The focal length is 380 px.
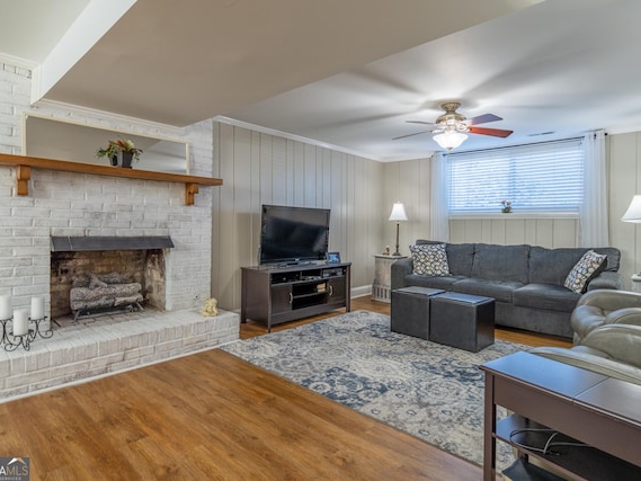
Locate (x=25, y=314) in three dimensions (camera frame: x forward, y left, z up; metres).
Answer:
(2.68, 2.11, -0.53)

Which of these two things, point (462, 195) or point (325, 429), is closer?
point (325, 429)

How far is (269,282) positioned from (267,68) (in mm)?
2397

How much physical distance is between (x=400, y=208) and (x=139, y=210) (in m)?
3.90

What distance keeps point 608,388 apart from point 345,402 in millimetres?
1634

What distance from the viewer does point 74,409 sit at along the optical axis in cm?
240

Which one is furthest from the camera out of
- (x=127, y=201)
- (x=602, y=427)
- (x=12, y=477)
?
(x=127, y=201)

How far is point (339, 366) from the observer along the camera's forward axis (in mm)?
3157

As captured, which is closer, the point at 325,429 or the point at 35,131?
the point at 325,429

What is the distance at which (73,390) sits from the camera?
267 cm

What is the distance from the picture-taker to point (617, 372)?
1350mm

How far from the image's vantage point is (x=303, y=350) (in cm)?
354

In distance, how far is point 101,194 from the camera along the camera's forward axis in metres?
3.35

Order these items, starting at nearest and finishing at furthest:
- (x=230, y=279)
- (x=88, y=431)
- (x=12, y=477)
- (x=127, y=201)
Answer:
(x=12, y=477), (x=88, y=431), (x=127, y=201), (x=230, y=279)

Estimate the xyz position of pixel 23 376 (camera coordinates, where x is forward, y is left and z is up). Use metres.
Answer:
(2.56, 2.03, -0.93)

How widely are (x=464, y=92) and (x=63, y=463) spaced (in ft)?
12.7

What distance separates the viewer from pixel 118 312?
3.68 metres

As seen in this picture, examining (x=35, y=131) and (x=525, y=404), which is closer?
(x=525, y=404)

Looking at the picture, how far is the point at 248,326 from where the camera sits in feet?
14.4

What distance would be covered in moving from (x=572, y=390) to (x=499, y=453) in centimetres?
98

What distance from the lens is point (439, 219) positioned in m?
5.99

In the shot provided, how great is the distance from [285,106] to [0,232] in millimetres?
2660

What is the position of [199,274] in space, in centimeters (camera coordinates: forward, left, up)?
(403, 129, -36)
